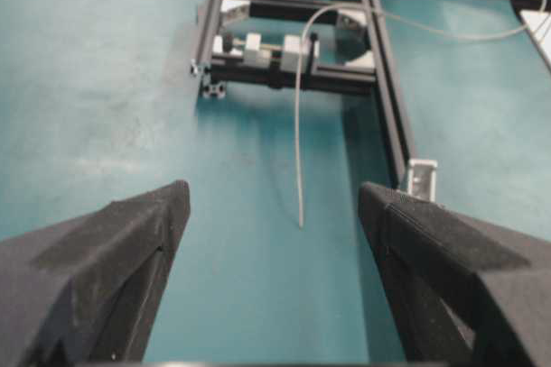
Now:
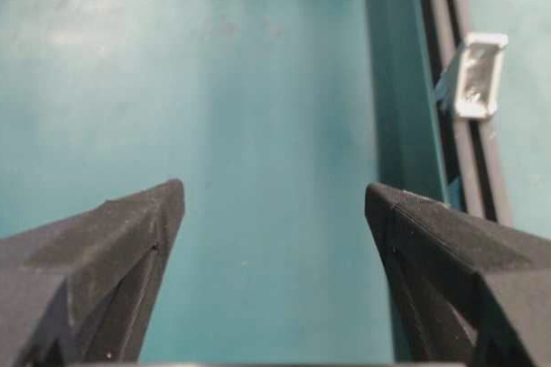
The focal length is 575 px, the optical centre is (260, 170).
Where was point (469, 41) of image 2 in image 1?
[412, 163]
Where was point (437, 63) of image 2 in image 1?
[396, 183]
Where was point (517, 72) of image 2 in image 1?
[459, 195]
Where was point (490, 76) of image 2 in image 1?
[429, 187]
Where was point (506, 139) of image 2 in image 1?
hidden
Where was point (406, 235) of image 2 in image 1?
on the gripper
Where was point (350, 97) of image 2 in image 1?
[335, 209]
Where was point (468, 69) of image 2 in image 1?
[414, 183]
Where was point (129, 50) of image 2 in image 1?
[177, 175]
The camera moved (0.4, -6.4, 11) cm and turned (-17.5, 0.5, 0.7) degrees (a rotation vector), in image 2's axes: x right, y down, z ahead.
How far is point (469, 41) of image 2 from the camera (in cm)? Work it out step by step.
In image 1: (412, 163)
Lens distortion: small
Without the rotation = (412, 163) rotated by (17.5, -0.5, -0.7) degrees = (413, -21)
Shift in y = -21 − 41 = -62 px
Pixels from centre = -21 − 170 = -191 px
Depth = (focal length × move down − pixels from centre × move ahead) ÷ shift = (575 × (-6.4) − (-191) × 11) ÷ (-62) = (-3680 − (-2101)) ÷ (-62) = -1579 ÷ (-62) = 25.5 cm
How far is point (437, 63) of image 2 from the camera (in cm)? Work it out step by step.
In image 1: (396, 183)
Lens distortion: small
Without the rotation = (396, 183) rotated by (17.5, -0.5, -0.7) degrees = (395, 1)
Shift in y = 1 − 63 = -62 px
Pixels from centre = 1 − 170 = -169 px
Depth = (focal length × move down − pixels from centre × move ahead) ÷ shift = (575 × (-6.4) − (-169) × 11) ÷ (-62) = (-3680 − (-1859)) ÷ (-62) = -1821 ÷ (-62) = 29.4 cm
